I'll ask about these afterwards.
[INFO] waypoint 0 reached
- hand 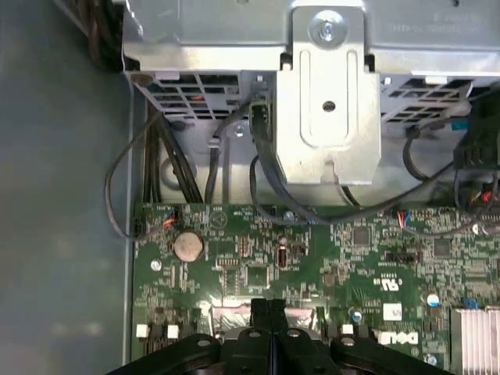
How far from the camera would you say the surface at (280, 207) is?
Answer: 22.1 cm
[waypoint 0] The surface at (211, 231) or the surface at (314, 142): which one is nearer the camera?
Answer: the surface at (314, 142)
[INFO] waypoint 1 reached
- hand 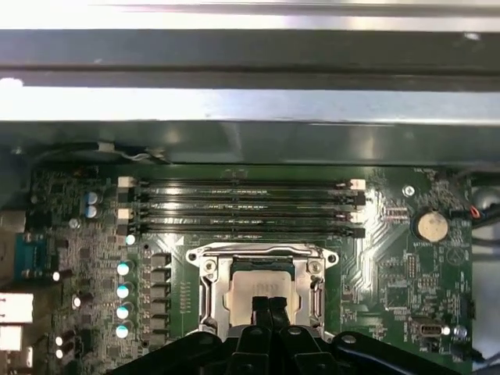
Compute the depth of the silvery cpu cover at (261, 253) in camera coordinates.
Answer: 20.7 cm
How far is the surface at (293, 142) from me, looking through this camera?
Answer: 14.0 cm
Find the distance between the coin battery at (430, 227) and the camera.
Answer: 20.3 cm
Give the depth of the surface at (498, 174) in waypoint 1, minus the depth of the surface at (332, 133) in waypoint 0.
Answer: 7.8 cm
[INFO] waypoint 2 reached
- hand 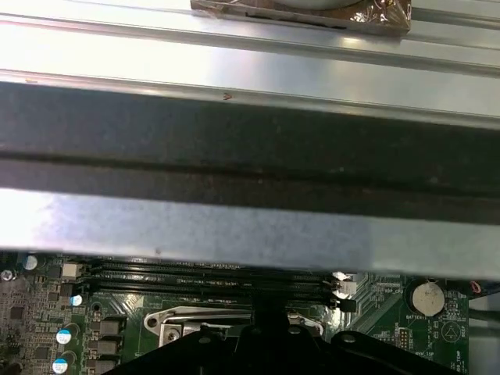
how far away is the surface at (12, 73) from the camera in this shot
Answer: 20.6 cm
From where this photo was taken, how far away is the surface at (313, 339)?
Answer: 10.8 cm
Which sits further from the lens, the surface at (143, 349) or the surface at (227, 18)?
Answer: the surface at (227, 18)
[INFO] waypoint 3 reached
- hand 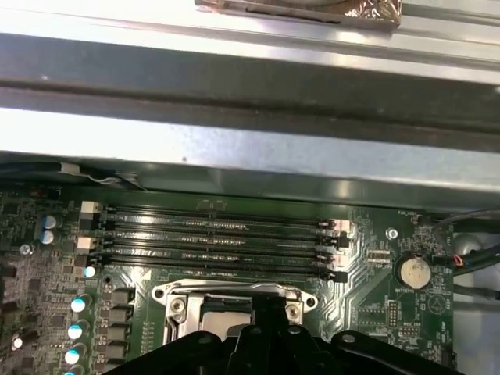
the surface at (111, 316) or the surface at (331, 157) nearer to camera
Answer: the surface at (331, 157)
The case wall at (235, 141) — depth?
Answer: 5.0 cm
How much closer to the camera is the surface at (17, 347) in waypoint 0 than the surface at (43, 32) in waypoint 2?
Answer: 10.0 cm
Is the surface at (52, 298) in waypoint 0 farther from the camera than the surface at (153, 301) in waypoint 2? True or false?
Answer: false
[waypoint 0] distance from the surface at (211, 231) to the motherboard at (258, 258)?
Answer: 3.8 cm
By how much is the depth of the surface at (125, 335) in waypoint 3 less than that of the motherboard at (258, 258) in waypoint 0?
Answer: 4.0 cm
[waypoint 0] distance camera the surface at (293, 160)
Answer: 14.1 cm
